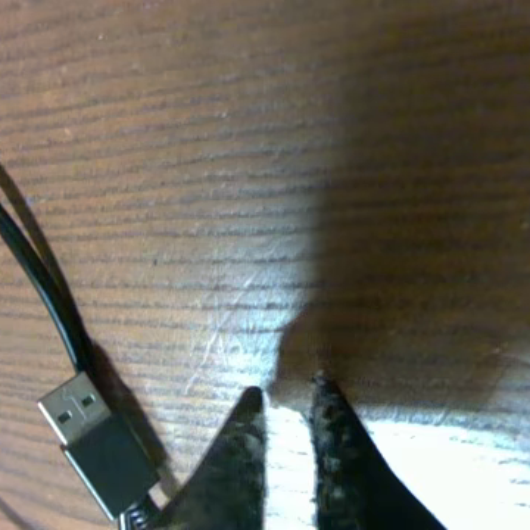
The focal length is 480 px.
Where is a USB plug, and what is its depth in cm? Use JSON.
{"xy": [102, 448], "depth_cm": 11.3}
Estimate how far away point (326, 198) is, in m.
0.090
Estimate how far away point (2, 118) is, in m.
0.109
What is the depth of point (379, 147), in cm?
8.5
